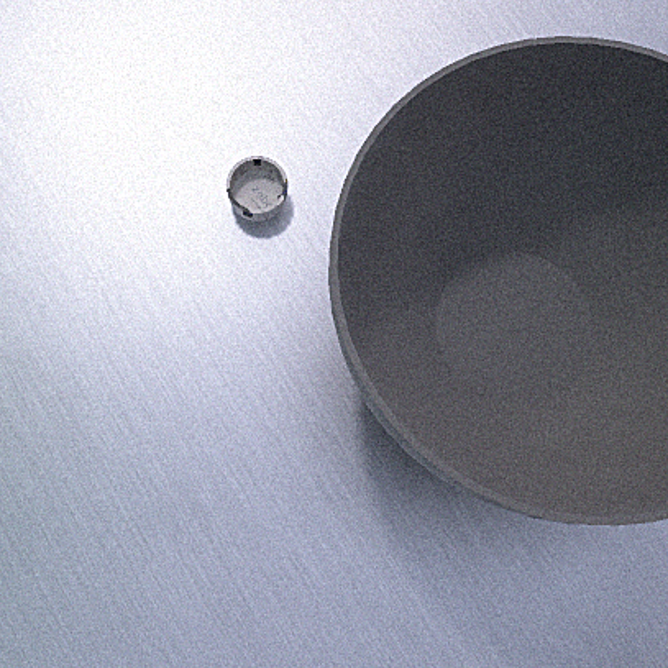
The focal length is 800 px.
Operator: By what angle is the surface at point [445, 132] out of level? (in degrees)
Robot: 67 degrees
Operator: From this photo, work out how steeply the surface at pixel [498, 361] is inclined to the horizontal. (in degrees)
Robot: 0 degrees
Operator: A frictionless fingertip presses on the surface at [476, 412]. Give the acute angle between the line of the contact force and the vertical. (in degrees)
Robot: 35 degrees
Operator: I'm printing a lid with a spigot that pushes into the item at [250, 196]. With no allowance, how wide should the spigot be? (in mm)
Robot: 27 millimeters
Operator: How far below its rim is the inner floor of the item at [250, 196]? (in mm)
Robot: 11 millimeters
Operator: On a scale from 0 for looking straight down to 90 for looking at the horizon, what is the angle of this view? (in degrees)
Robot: 15 degrees
